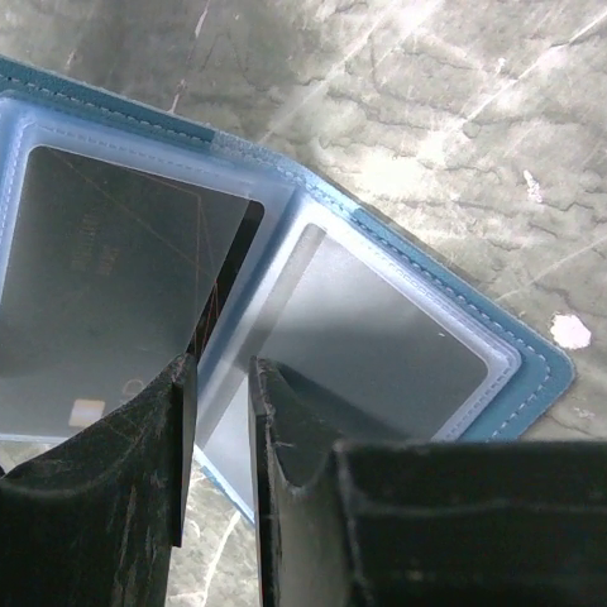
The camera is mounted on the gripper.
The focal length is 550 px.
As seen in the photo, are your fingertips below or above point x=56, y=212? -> In the photo, the fingertips are below point x=56, y=212.
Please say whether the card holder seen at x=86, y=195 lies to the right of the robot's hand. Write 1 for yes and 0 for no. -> 0
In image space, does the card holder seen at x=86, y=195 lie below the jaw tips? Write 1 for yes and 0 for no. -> 0.
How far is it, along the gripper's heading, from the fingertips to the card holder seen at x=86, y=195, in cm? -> I'd say 1.2 centimetres.
